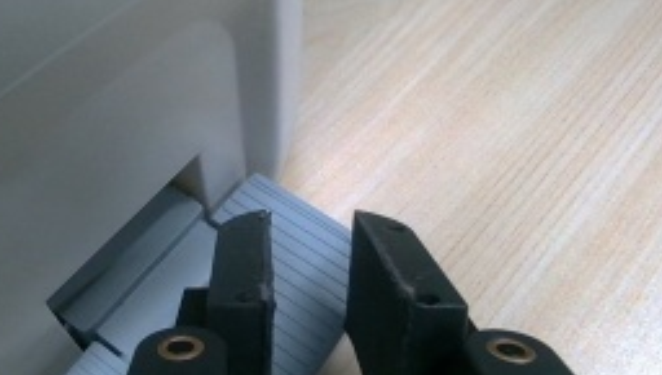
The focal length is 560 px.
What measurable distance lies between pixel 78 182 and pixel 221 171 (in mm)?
28

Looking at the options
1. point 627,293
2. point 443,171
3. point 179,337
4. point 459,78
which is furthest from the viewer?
point 459,78

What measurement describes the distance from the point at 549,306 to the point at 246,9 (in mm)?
89

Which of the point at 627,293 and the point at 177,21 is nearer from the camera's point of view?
the point at 177,21

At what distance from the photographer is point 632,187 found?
15.0 cm

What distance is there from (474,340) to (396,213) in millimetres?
75

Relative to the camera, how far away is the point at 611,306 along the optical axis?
0.419ft

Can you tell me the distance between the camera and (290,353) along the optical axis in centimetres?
9.5

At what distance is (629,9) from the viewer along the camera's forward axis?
20.1cm

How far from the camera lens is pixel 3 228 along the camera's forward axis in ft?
0.24

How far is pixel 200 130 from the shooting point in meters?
0.10

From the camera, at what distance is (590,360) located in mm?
119

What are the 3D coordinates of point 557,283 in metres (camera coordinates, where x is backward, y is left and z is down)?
(-0.131, -0.050, 0.022)

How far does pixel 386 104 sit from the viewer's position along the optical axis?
168 millimetres

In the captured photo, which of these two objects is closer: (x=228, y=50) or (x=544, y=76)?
(x=228, y=50)

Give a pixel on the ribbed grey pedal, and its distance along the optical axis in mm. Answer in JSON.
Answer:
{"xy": [296, 285], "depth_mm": 102}

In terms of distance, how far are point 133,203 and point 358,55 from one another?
0.378ft

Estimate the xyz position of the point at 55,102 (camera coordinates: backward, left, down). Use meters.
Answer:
(-0.070, 0.036, -0.011)
